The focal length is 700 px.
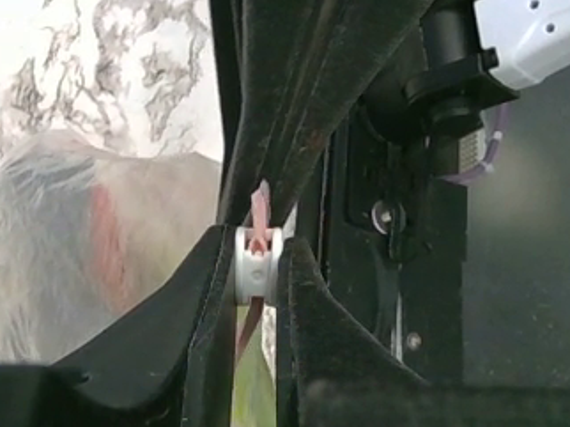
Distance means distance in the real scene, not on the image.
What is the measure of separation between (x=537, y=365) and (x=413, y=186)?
0.600 ft

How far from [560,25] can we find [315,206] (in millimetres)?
221

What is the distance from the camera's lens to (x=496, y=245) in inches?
23.48

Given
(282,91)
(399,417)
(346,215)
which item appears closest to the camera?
(399,417)

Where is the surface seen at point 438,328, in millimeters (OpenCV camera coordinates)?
(121, 90, 553)

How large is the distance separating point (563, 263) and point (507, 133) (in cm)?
12.6

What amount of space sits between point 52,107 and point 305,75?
372 millimetres

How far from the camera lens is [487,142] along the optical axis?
0.616 m

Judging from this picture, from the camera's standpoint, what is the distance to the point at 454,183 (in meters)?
0.593

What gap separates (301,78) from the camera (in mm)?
137

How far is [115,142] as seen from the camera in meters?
0.482

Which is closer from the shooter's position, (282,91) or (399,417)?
(399,417)

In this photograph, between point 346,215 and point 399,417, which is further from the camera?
point 346,215

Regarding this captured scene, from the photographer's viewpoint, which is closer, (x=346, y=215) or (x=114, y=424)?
(x=114, y=424)

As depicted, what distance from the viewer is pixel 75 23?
19.25 inches

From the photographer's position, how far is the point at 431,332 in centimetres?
55.0

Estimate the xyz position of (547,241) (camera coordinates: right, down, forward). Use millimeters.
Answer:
(235, 25, 621)

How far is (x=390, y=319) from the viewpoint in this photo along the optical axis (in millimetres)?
538

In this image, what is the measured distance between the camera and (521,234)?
610 millimetres

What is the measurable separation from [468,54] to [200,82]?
0.198 meters

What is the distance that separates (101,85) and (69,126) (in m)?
0.039

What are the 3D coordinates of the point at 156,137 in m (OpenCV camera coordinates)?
(-0.092, -0.055, 0.494)

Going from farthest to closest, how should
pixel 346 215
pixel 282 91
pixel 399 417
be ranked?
pixel 346 215 → pixel 282 91 → pixel 399 417
